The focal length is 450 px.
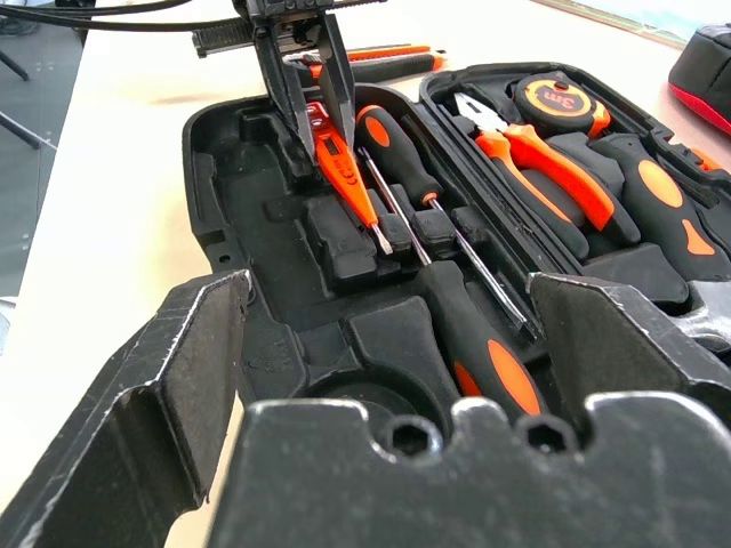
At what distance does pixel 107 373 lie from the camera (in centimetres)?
6.1

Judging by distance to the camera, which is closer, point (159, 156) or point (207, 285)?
point (207, 285)

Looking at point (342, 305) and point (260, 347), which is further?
point (342, 305)

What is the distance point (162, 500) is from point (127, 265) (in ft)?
0.602

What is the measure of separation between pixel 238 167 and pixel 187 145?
0.035m

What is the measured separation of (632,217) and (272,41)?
21.5 centimetres

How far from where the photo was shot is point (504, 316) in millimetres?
201

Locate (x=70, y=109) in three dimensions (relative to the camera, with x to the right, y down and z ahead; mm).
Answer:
(-194, -108, 297)

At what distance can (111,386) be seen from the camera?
0.059 meters

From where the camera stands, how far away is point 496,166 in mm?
255

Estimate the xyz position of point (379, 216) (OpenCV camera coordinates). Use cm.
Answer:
(0.9, -2.8, 22.6)

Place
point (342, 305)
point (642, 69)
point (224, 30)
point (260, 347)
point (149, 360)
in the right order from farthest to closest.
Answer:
point (642, 69)
point (224, 30)
point (342, 305)
point (260, 347)
point (149, 360)

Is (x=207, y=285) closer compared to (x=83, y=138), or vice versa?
(x=207, y=285)

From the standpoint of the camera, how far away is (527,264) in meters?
0.213

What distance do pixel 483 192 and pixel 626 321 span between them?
0.176m

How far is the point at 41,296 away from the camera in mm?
205

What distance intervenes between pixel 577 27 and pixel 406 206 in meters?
0.363

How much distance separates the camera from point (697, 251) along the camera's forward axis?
0.226m

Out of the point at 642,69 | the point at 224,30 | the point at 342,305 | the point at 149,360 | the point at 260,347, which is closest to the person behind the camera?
the point at 149,360

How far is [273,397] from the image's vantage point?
0.533 ft

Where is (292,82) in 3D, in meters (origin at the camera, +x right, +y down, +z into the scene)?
(-0.036, -0.099, 0.235)

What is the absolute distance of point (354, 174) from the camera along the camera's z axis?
23.8cm

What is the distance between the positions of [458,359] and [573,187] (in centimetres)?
13.6
